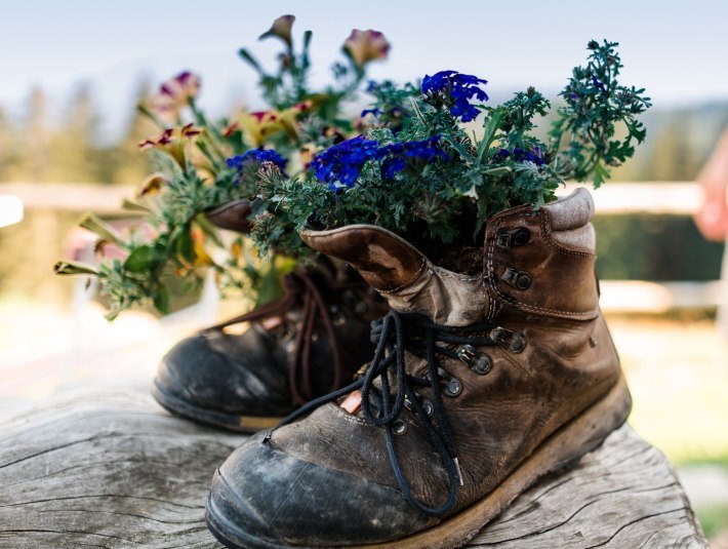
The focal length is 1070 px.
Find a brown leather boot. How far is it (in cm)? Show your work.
Position in the image: (271, 348)
Opposite edges: (168, 409), (367, 286)
Apparent span = √((367 − 168)² + (409 − 286)²) = 234 px
True span ≈ 17.9 cm
Depth = focal length × true span ÷ apparent span = 1070 × 17.9 ÷ 234 = 81.9 cm
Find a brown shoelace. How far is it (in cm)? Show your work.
Position in the image: (306, 325)
Opposite edges: (301, 272), (306, 401)
Apparent span = √((306 − 301)² + (401 − 272)²) = 129 px
True span ≈ 10.0 cm
Depth = focal length × true span ÷ apparent span = 1070 × 10.0 ÷ 129 = 82.9 cm
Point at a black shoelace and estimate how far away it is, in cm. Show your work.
Position in the image: (406, 388)
Opposite edges: (410, 314), (414, 507)
Apparent span = √((414 − 410)² + (507 − 314)²) = 193 px
True span ≈ 12.5 cm
Depth = focal length × true span ÷ apparent span = 1070 × 12.5 ÷ 193 = 69.3 cm
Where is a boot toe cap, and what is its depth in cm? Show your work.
Position in the image: (223, 377)
Opposite edges: (159, 365), (287, 389)
Apparent span = √((287 − 159)² + (389 − 365)²) = 130 px
True span ≈ 9.9 cm
Depth = focal length × true span ÷ apparent span = 1070 × 9.9 ÷ 130 = 81.5 cm
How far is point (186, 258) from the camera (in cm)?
83.9
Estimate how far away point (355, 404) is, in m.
0.696
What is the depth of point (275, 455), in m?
0.675
